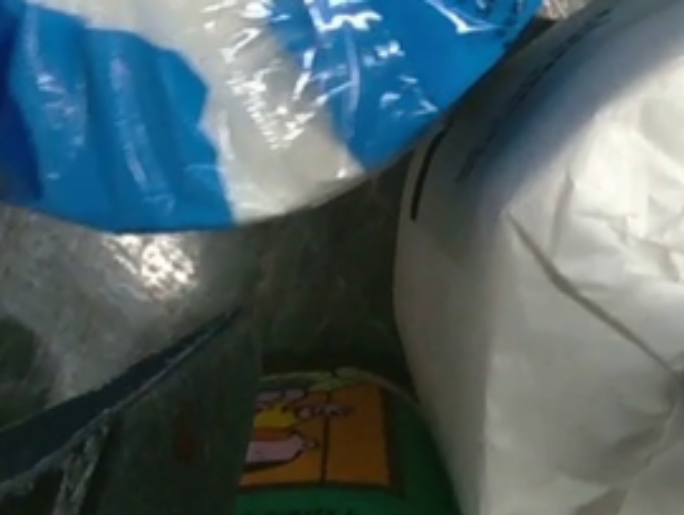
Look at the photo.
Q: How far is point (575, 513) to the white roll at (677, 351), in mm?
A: 27 mm.
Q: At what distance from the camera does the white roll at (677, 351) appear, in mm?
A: 122 mm.
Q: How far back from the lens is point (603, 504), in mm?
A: 127 mm.
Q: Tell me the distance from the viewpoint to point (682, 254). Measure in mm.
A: 120 mm.
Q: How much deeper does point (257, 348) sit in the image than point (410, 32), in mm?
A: 33 mm.
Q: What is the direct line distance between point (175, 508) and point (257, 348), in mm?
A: 41 mm.
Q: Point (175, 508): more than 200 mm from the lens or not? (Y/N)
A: N.
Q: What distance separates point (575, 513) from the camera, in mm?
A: 128 mm.
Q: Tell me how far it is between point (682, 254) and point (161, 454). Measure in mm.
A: 69 mm.
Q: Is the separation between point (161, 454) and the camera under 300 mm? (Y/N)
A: Y.
